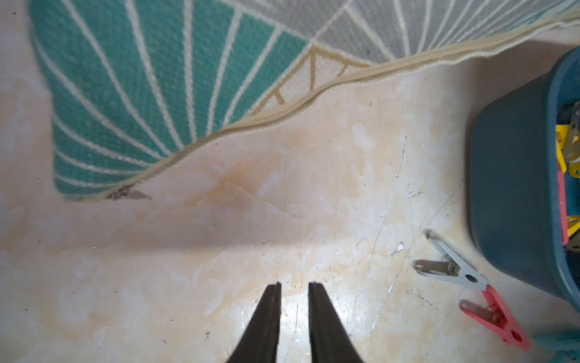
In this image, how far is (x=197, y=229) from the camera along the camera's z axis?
0.524 feet

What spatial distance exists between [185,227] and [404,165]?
18.8 cm

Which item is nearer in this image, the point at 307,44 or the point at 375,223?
the point at 307,44

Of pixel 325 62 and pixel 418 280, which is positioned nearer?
pixel 325 62

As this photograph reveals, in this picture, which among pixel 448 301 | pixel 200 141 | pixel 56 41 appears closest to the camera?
pixel 56 41

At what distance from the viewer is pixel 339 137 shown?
6.88 inches

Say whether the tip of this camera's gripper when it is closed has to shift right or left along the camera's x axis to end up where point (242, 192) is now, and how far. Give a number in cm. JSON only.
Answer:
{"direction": "left", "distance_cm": 4.0}

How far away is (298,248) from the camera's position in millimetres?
165

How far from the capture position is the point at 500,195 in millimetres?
147

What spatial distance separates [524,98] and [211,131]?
19.9 centimetres

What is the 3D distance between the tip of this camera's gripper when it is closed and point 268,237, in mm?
72

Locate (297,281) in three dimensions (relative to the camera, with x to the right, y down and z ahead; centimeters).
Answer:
(0.4, 7.7, 16.4)

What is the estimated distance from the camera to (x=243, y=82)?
0.231 feet

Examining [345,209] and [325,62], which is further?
[345,209]

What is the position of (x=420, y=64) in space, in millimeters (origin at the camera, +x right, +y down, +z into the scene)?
(61, -51, 96)

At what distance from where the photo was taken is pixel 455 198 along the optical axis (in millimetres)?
180

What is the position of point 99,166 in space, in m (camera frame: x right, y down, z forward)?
(-0.066, -0.004, 0.069)

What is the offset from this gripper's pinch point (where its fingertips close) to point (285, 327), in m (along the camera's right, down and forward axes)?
(-0.006, 0.059, 0.065)

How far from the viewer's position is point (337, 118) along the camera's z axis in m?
0.18

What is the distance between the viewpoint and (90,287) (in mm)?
150

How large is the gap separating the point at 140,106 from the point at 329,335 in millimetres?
89

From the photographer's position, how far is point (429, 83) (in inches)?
7.30

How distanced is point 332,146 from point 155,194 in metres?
0.15

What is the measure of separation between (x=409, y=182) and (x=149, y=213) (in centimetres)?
21.5

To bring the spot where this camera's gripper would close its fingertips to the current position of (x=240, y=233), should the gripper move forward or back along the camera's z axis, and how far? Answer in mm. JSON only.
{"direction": "forward", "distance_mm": 67}

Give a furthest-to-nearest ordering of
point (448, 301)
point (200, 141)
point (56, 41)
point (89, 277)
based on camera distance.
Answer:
point (448, 301)
point (89, 277)
point (200, 141)
point (56, 41)

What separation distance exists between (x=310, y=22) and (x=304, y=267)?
152 millimetres
